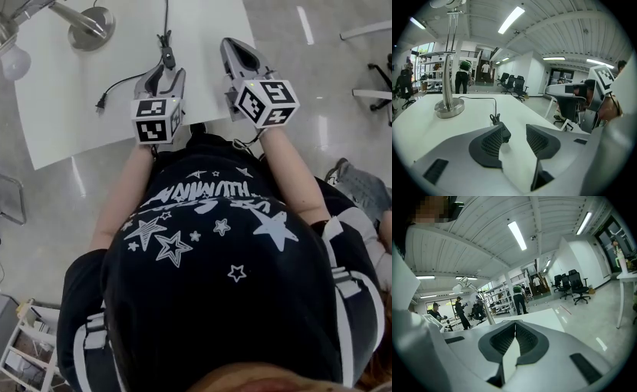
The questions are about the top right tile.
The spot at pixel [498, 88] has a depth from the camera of 3.5 m.
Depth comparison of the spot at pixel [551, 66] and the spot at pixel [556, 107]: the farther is the spot at pixel [551, 66].
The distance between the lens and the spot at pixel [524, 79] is 3.2 m.
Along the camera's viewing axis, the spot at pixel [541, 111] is 2.1 m out.
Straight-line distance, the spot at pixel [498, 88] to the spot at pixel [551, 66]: 4.3 m.
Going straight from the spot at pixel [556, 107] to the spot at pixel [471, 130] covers 3.6 m.
